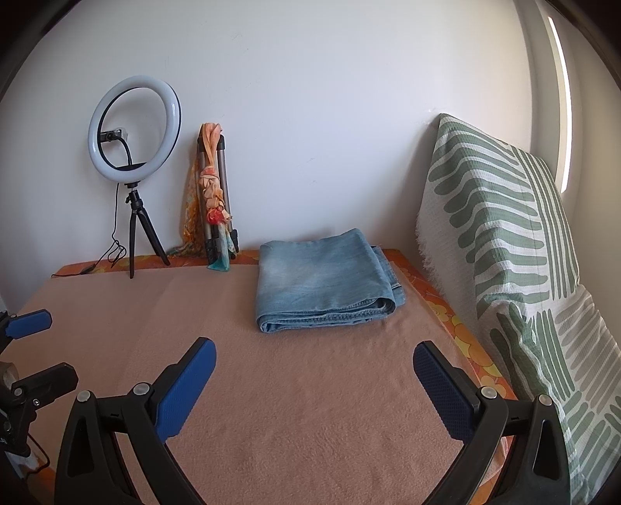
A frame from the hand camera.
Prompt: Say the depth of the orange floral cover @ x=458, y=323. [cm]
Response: 40.8 cm.

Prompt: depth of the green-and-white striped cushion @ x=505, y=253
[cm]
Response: 38.4 cm.

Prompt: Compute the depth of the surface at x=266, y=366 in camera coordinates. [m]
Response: 0.311 m.

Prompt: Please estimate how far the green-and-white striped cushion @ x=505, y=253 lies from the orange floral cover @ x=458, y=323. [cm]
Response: 18.0 cm.

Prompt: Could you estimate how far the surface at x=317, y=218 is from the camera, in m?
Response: 0.609 m.

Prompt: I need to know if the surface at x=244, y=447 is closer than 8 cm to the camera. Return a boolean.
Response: False

